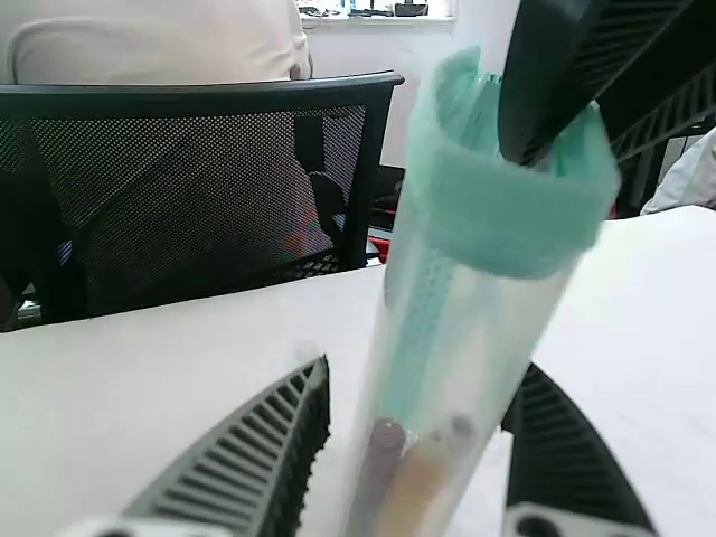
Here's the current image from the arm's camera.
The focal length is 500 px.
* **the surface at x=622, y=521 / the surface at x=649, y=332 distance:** 32.6 cm.
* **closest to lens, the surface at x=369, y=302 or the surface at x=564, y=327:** The surface at x=564, y=327.
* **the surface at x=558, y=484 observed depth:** 8.3 cm.
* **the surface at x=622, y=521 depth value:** 7.4 cm.
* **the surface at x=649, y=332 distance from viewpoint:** 35.6 cm.
